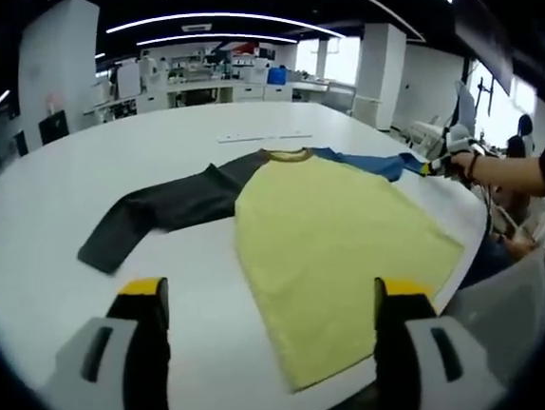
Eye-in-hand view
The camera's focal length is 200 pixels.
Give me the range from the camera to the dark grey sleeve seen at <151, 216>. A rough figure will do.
Around 26 centimetres.
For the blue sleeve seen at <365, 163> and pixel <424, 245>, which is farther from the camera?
The blue sleeve seen at <365, 163>.
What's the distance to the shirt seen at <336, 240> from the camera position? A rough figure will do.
27 centimetres, roughly.
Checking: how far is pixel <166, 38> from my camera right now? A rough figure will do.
391 centimetres.
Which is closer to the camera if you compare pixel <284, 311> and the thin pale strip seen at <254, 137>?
It's pixel <284, 311>.
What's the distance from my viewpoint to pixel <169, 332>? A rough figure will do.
It's about 15 centimetres away.
